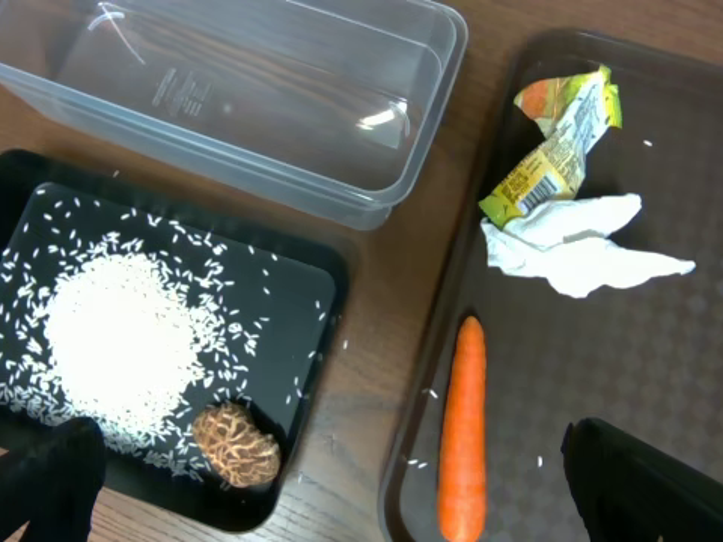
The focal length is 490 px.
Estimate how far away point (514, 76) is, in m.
0.379
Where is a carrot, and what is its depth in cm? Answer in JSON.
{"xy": [463, 497], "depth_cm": 29.9}
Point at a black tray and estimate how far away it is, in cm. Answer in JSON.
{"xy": [306, 262], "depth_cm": 35.8}
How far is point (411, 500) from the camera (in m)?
0.323
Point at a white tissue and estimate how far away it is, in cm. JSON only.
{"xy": [553, 246], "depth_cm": 32.6}
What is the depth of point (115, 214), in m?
0.368
